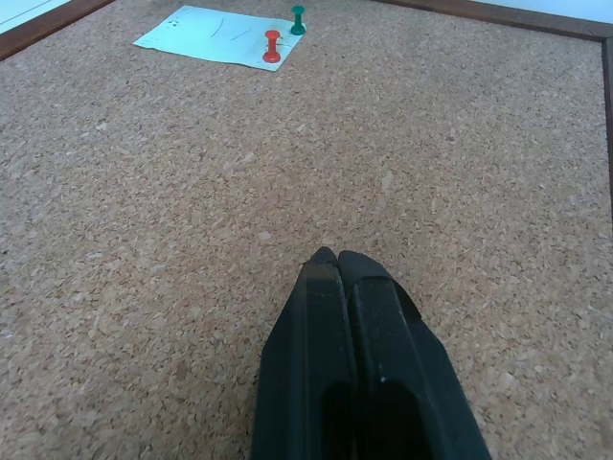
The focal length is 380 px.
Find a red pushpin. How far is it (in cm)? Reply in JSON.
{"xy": [271, 46], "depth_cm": 17.4}
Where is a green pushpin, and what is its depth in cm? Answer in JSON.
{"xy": [298, 19], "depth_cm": 19.0}
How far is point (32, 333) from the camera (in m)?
0.094
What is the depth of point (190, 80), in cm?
16.6
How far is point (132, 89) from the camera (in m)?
0.161
